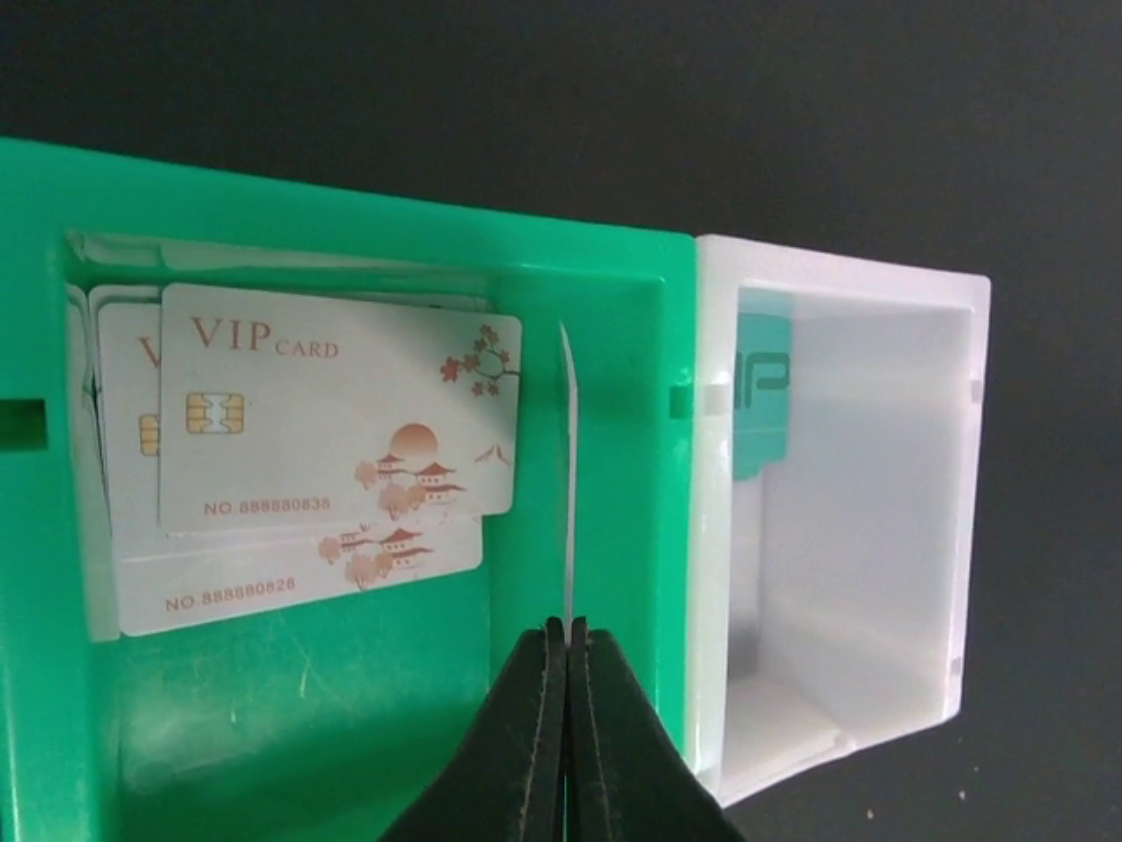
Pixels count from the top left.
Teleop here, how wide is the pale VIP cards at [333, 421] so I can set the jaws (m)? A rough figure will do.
~0.05 m
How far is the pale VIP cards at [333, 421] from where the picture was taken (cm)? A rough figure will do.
~16 cm
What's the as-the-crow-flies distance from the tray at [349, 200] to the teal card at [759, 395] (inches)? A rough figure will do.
~7 in
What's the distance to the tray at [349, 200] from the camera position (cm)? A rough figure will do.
~10 cm
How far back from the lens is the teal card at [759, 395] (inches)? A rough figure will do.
~10 in
